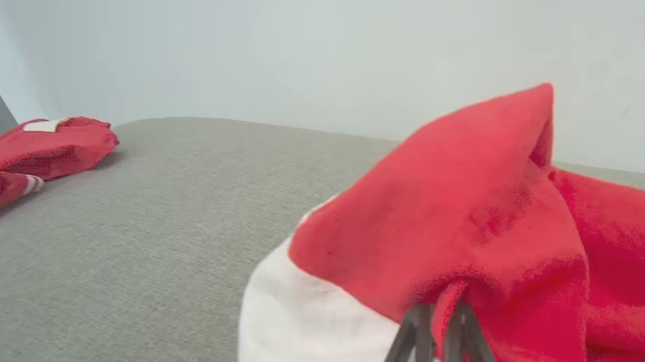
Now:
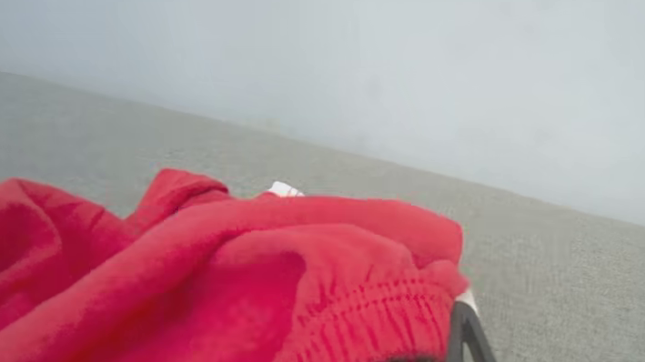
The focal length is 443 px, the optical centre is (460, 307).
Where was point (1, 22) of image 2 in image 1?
[293, 80]
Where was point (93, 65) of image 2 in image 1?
[367, 111]
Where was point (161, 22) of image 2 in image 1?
[435, 65]
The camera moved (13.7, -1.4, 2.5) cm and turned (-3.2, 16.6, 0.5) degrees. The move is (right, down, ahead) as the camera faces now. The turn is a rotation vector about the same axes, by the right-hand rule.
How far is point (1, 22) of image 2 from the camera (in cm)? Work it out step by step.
Match in image 1: (293, 80)
Lens distortion: too large to triangulate
Depth by eye ≈ 47.3 cm
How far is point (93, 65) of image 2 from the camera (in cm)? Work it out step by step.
Match in image 1: (367, 111)
Lens distortion: too large to triangulate
Depth by eye ≈ 49.0 cm
